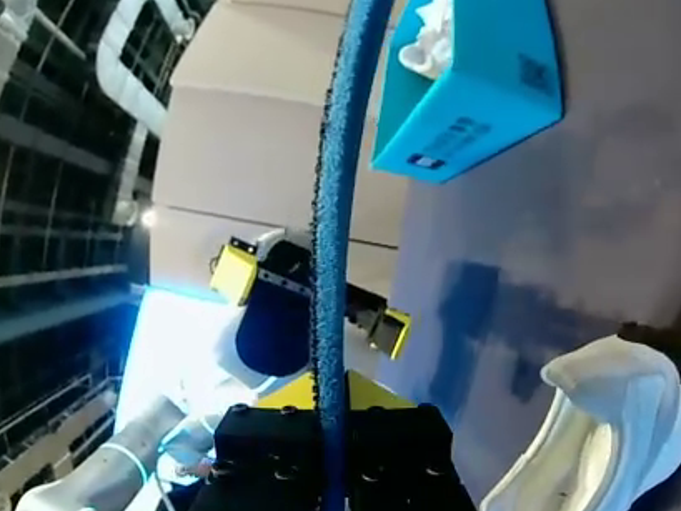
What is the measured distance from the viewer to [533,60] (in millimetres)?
295

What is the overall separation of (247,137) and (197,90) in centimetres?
39.9

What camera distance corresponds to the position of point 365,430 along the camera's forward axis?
0.258 ft

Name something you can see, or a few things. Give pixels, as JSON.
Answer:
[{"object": "insole", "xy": [345, 167]}]

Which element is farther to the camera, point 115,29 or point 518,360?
point 115,29

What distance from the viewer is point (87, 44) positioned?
346.8 cm

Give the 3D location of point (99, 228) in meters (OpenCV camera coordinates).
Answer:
(-4.222, -0.431, 5.082)

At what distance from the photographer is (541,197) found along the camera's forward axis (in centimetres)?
33.8

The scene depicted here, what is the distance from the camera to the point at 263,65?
5.475 ft

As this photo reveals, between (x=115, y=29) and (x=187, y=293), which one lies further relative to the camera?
(x=115, y=29)

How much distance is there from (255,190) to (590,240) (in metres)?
1.709

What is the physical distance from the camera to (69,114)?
3671 millimetres

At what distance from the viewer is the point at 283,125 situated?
170.9cm

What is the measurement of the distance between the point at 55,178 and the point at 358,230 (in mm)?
4828

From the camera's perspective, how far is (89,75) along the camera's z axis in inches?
148.07

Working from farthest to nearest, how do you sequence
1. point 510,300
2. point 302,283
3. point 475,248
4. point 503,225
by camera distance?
point 475,248, point 503,225, point 510,300, point 302,283

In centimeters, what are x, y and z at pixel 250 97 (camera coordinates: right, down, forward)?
(-46.8, -82.3, 165.7)

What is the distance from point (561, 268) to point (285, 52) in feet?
6.223
